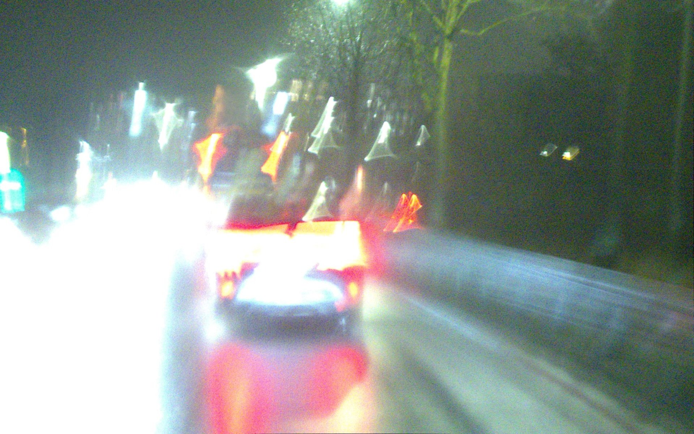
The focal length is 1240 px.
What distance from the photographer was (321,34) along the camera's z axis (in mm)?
38536

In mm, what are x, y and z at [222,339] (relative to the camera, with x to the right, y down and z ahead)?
(-1268, 1307, 12828)

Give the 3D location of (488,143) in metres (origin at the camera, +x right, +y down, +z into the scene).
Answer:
(5.35, -2.54, 45.96)

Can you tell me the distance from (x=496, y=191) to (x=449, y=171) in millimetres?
18587

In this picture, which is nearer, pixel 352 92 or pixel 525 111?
pixel 352 92

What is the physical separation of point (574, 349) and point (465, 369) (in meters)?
1.40

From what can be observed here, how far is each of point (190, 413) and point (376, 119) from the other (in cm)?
3016

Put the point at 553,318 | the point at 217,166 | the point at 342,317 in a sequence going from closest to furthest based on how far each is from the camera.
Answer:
the point at 342,317
the point at 553,318
the point at 217,166

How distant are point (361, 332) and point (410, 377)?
3086mm

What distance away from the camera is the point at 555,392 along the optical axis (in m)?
9.57

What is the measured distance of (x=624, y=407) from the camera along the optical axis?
8.68 metres

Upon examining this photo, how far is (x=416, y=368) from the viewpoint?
10855 mm

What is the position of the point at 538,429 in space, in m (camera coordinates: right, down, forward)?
(1.26, 1.41, 8.10)

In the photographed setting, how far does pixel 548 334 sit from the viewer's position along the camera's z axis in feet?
42.6

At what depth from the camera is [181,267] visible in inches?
514

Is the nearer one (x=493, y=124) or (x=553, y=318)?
(x=553, y=318)

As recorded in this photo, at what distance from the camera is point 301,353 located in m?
13.0

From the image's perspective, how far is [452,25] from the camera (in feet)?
86.2

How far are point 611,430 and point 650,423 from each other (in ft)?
0.85

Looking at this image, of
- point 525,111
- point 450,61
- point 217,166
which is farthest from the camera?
point 525,111

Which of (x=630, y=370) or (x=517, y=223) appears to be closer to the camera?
(x=630, y=370)

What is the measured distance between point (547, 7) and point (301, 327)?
14285 millimetres

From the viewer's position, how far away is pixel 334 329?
1322 cm
